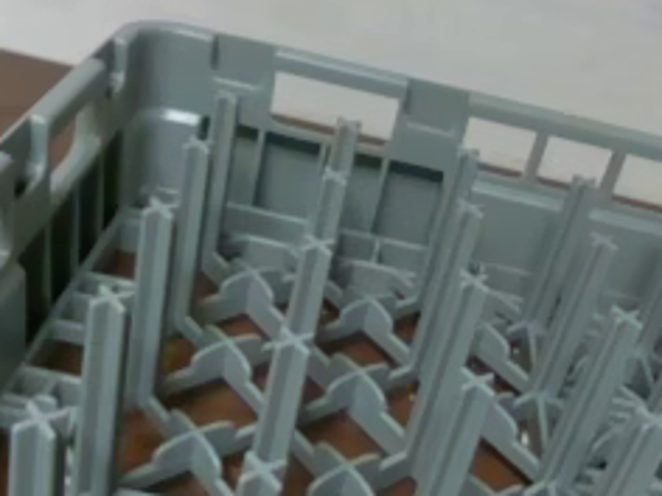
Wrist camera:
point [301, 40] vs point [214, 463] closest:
point [214, 463]
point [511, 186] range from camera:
17.2 inches
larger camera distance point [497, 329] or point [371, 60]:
point [371, 60]
